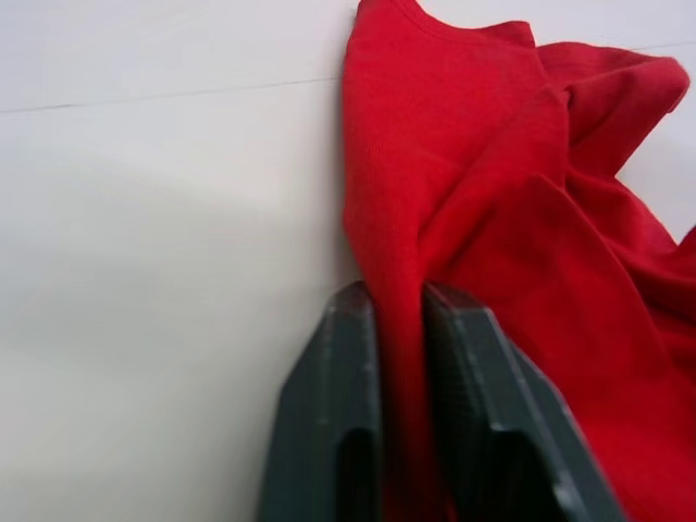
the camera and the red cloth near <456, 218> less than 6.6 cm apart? nope
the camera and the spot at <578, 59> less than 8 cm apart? nope
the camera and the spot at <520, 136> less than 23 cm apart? yep
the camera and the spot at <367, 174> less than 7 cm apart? nope
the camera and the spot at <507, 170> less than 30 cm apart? yep
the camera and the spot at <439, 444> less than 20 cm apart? yep
